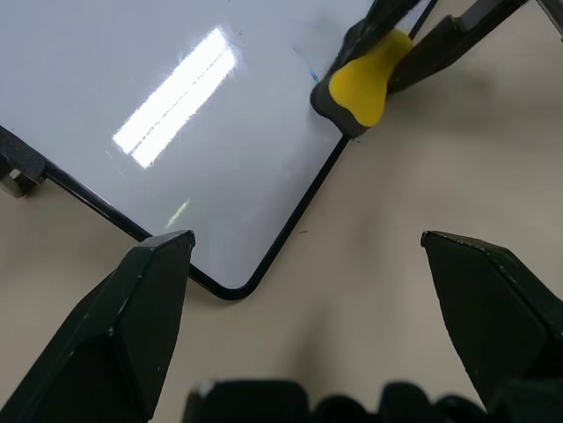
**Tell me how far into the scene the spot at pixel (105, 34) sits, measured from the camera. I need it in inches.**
about 5.6 inches

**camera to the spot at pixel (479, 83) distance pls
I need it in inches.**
about 8.0 inches

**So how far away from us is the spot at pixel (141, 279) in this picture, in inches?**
about 2.7 inches

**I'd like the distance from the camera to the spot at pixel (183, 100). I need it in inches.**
about 6.0 inches

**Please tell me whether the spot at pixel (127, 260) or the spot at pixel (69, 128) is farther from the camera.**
the spot at pixel (69, 128)

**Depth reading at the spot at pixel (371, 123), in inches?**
about 6.9 inches

